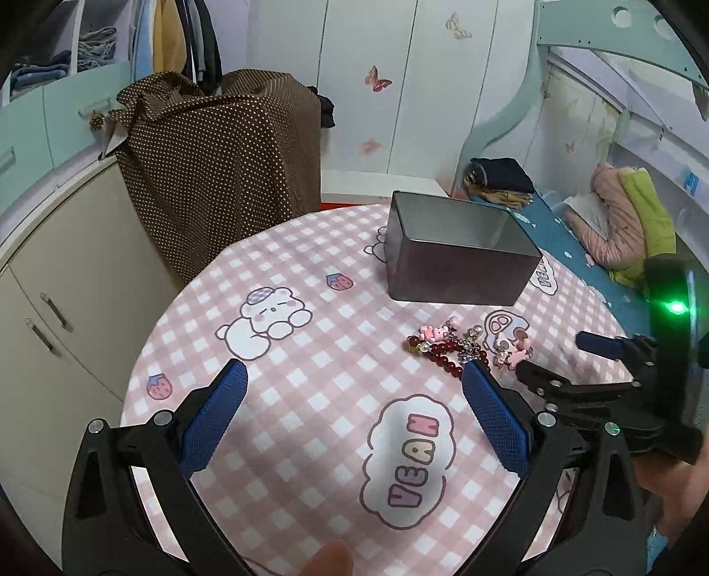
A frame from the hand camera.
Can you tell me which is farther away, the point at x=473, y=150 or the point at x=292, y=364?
The point at x=473, y=150 is farther.

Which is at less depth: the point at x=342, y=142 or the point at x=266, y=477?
Pretty sure it's the point at x=266, y=477.

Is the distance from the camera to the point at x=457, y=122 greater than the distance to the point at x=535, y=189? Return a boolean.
False

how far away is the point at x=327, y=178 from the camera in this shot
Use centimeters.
Close to 121.3 cm.

